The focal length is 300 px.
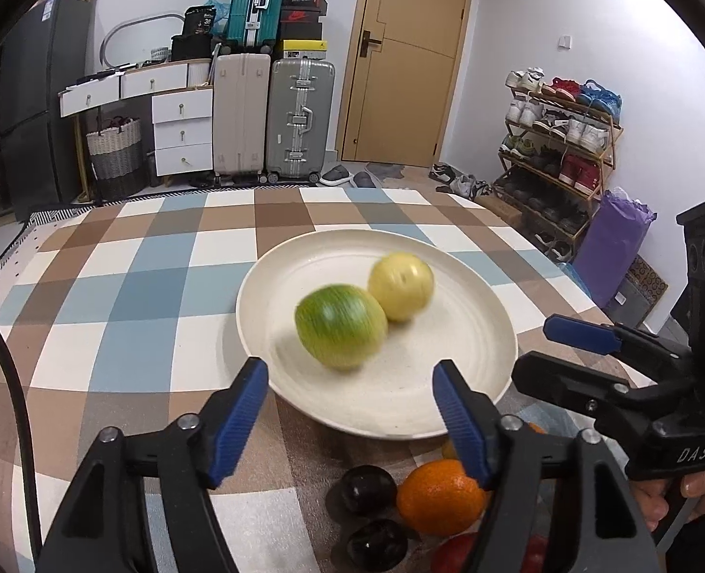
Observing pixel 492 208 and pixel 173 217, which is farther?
pixel 492 208

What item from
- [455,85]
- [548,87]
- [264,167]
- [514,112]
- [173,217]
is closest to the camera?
[173,217]

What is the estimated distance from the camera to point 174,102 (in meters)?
1.114

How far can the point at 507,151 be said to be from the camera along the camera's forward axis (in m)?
1.394

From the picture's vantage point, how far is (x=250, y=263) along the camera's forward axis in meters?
0.255

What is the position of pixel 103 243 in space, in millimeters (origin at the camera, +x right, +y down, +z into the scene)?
(-281, -48, 244)

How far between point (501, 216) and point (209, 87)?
1658 millimetres

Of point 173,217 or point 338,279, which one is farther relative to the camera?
point 173,217

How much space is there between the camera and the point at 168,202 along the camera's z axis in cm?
33.3

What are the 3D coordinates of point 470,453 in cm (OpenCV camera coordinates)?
(3.4, 4.7, 7.0)

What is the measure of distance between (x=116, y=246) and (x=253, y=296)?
202 millimetres

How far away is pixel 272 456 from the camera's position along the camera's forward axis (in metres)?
0.132

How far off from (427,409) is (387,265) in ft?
0.328

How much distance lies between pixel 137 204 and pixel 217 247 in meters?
0.191

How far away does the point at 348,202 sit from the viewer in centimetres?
38.8

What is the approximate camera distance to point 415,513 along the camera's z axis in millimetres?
95

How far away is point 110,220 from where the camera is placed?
11.15 inches

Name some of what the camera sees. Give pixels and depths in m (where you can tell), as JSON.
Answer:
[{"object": "plate", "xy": [397, 416], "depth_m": 0.156}, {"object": "red fruit", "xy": [454, 558]}]
